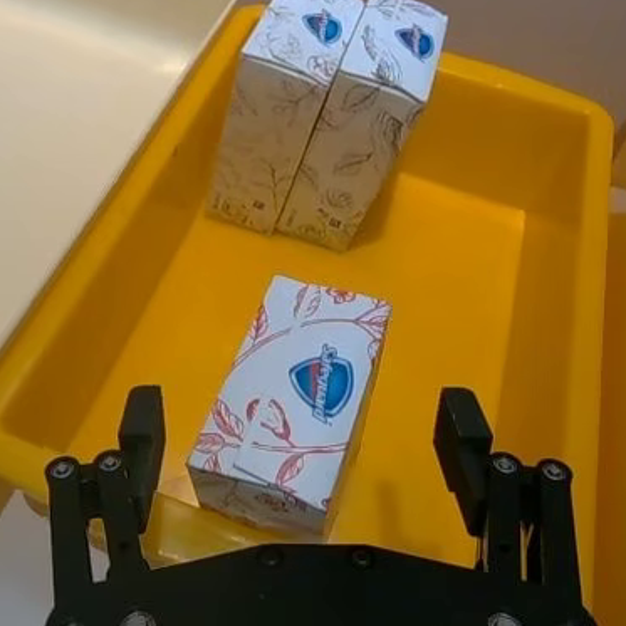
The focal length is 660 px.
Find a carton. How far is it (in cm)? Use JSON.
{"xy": [380, 91], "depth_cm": 24.1}
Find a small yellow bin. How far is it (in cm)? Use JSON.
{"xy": [480, 242], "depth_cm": 33.3}
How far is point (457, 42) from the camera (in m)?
0.34
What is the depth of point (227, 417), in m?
0.16
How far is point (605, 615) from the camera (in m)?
0.17
